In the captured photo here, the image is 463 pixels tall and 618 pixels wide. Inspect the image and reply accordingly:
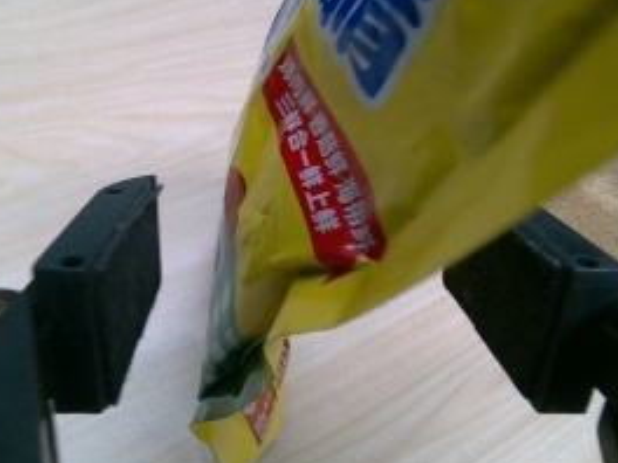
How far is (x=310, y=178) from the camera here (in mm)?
77

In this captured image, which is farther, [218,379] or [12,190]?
[12,190]

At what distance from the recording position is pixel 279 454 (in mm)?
167

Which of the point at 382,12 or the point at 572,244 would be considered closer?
the point at 382,12

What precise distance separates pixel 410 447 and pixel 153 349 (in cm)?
9.6

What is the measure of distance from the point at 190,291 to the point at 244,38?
0.632 ft

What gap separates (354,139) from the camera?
70 millimetres

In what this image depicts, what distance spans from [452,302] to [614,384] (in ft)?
0.507

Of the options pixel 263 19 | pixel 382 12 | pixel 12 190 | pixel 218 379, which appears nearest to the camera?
pixel 382 12

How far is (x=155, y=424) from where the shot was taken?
0.529 feet

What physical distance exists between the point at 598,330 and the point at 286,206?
0.163 ft

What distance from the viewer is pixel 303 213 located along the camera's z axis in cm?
7.6

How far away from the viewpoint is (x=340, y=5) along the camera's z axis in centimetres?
7.1

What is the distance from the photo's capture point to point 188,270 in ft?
0.657

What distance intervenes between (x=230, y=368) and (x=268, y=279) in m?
0.031

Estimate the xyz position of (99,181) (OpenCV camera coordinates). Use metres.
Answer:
(-0.092, -0.022, 0.215)

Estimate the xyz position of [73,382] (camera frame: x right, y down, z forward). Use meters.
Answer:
(-0.035, 0.023, 0.074)

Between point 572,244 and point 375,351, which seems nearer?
point 572,244

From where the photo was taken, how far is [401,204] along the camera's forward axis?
2.45 inches

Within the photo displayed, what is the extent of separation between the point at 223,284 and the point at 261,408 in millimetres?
60

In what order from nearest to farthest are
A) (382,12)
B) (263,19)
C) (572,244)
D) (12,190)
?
(382,12) → (572,244) → (12,190) → (263,19)

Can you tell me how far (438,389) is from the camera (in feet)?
0.655

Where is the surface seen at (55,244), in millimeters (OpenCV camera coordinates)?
(-39, 2, 75)
